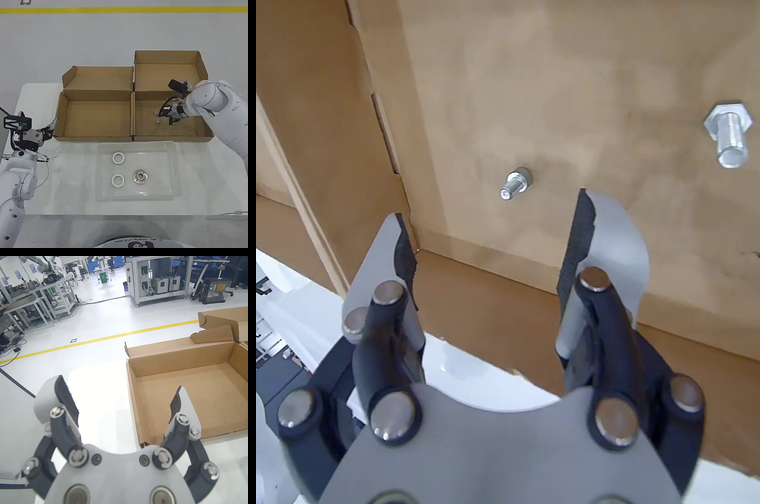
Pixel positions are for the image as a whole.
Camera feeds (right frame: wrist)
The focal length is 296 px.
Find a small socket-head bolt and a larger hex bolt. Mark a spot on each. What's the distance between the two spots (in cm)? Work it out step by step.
Small socket-head bolt: at (515, 183), depth ≈ 15.7 cm
Larger hex bolt: at (730, 140), depth ≈ 8.4 cm
Gap across the image ≈ 6.3 cm
Depth gap = 15.7 - 8.4 = 7.3 cm
Distance = √(gap across the image² + depth gap²) = √(6.3² + 7.3²) = 9.6 cm
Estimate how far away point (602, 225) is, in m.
0.101
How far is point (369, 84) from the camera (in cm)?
18.1
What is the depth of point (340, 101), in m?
0.168
